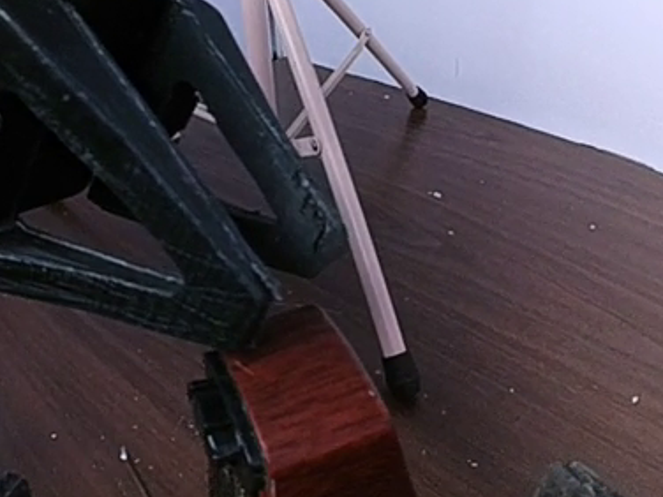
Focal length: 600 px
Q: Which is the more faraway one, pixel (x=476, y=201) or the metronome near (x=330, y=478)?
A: Pixel (x=476, y=201).
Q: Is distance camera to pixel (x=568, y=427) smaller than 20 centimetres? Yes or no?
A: no
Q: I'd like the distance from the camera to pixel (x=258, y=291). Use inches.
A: It's roughly 4.1 inches from the lens.
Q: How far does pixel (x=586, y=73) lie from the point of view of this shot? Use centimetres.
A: 55.0 centimetres.
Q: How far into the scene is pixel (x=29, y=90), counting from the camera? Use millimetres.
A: About 91 millimetres from the camera.
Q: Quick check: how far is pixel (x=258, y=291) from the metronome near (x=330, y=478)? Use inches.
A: ~1.5 inches
